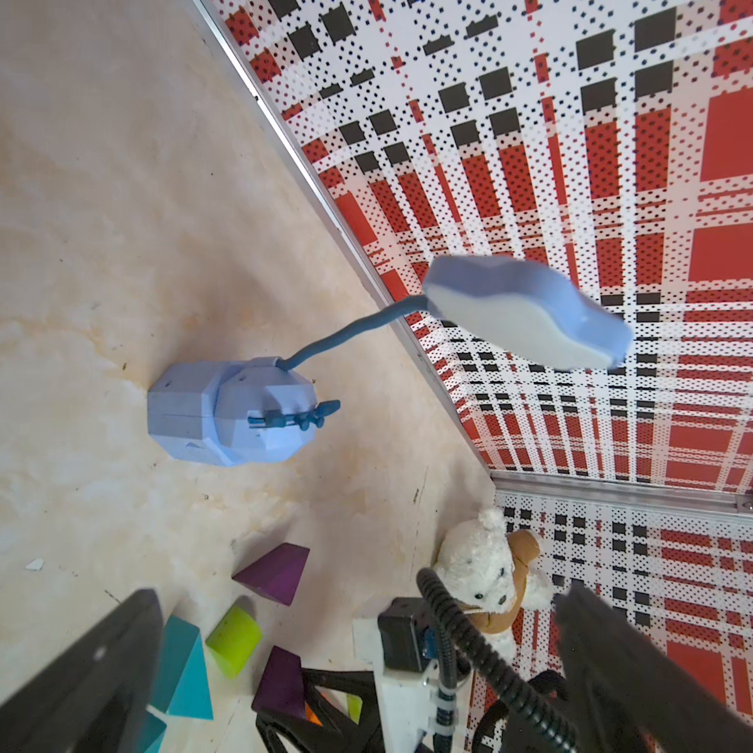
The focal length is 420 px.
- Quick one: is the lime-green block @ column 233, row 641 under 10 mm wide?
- No
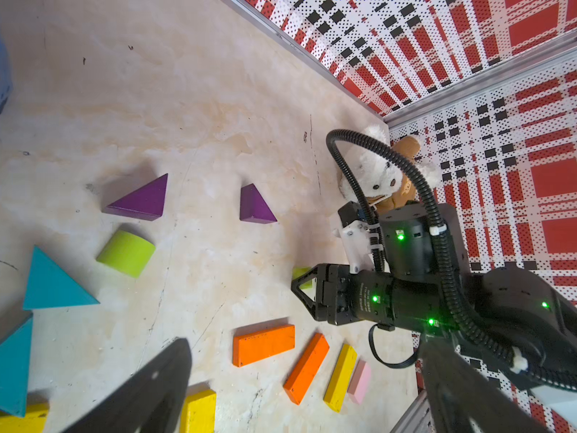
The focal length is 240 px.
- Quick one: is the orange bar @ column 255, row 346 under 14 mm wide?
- No
